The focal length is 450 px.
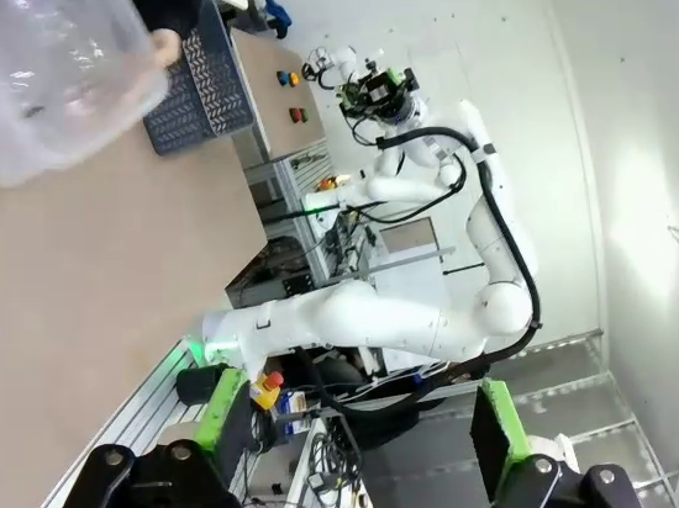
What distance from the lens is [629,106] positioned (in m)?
2.093

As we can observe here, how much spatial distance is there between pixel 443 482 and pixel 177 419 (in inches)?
92.14

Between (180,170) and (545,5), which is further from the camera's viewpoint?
(545,5)

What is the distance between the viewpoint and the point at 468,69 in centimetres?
253.8

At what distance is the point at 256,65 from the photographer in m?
1.564

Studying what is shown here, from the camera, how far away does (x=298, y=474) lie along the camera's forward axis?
95.1cm

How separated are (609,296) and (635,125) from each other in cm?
135.0

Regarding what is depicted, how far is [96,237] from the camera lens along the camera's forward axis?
0.565m

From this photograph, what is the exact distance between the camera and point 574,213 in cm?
279.4

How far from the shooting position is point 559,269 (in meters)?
2.939

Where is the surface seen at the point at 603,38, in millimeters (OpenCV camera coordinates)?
(1550, -1297, 2115)

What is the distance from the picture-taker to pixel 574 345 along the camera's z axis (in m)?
3.266

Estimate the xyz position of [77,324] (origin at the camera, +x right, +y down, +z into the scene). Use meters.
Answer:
(-0.330, 0.086, 0.492)

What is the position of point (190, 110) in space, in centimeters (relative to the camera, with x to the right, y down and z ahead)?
(-25.8, -25.2, 72.4)

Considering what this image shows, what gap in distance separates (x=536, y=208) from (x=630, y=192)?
0.670 m

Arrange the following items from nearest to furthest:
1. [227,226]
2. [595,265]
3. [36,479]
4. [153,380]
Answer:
[36,479]
[153,380]
[227,226]
[595,265]

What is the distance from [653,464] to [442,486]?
1489 mm

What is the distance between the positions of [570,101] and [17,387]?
121.16 inches

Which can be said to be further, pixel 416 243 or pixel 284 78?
pixel 416 243

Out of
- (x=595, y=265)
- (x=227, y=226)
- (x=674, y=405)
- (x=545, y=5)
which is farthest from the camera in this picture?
(x=595, y=265)

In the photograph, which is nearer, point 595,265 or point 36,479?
point 36,479

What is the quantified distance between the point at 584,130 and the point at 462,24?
1072mm

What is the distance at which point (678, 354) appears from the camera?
80.14 inches
